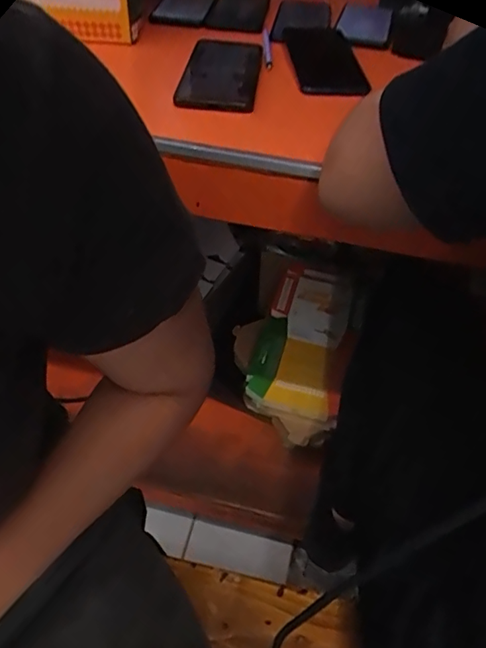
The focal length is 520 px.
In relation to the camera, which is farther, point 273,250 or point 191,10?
point 273,250

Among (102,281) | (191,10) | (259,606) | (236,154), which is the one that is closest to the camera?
(102,281)

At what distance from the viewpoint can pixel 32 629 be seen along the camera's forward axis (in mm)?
350

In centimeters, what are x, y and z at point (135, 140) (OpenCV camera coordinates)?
(-4.8, -8.3, 23.3)

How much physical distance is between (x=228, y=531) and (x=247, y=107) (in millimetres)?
801

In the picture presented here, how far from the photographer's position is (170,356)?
343 mm

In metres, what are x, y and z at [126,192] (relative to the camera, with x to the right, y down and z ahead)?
(-0.057, -0.064, 0.253)

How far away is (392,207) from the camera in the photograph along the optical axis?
0.31m

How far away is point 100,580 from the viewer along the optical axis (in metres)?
0.39

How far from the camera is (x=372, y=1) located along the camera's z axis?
844 millimetres

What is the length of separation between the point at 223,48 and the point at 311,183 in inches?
10.22

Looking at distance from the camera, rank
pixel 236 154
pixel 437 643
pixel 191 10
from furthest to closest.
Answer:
pixel 191 10, pixel 236 154, pixel 437 643

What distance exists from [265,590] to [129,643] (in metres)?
0.21

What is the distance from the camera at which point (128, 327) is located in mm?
275

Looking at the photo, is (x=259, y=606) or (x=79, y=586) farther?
(x=259, y=606)

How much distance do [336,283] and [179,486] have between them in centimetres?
45.0

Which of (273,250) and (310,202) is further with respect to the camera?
(273,250)

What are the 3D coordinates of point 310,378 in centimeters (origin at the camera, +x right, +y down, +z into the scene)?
(10.8, 8.6, 83.1)

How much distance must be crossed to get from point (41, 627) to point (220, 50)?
573 millimetres

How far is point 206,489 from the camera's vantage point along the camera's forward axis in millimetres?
898

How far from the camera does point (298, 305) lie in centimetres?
94.3

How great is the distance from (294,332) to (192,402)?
55.6cm

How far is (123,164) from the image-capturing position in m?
0.24
